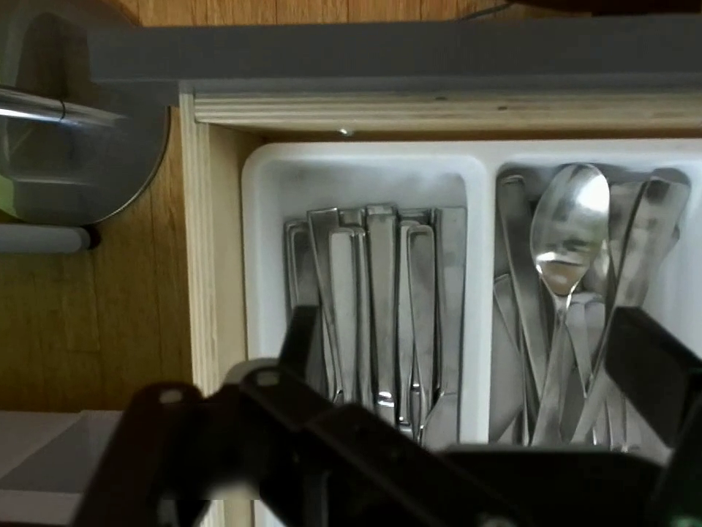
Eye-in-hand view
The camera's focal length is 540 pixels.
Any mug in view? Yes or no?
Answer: No
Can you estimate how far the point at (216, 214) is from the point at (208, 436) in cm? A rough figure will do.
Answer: Approx. 15 centimeters
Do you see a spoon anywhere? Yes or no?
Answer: Yes
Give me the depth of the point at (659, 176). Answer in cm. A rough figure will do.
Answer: Approx. 28 centimeters
